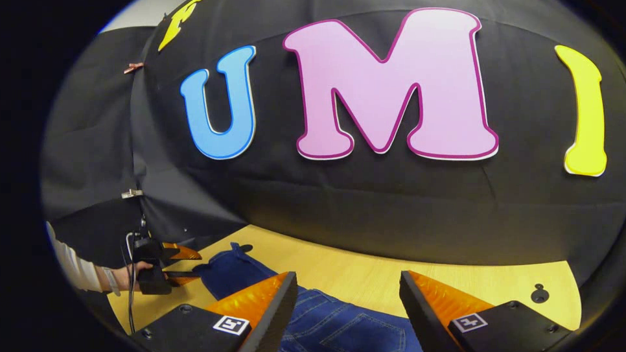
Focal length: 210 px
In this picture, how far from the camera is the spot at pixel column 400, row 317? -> 28.5 cm.
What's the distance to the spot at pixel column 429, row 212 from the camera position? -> 36.0 cm.
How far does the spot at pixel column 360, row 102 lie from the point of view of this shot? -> 32.1 cm.
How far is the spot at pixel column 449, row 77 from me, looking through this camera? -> 23.0 cm.
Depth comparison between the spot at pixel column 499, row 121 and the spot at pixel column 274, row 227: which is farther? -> The spot at pixel column 274, row 227.
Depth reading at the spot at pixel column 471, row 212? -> 31.0 cm.
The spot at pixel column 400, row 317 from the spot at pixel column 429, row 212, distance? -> 25.3 cm.
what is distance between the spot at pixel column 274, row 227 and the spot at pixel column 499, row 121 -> 69.6 cm.
